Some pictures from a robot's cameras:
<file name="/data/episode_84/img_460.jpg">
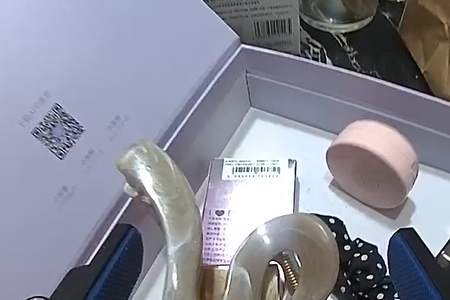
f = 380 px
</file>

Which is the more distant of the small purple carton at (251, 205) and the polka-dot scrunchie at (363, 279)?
The small purple carton.

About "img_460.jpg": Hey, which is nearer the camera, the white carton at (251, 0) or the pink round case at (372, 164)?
The pink round case.

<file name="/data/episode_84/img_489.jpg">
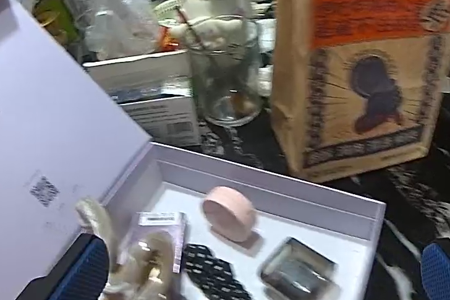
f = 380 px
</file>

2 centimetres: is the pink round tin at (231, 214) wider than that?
yes

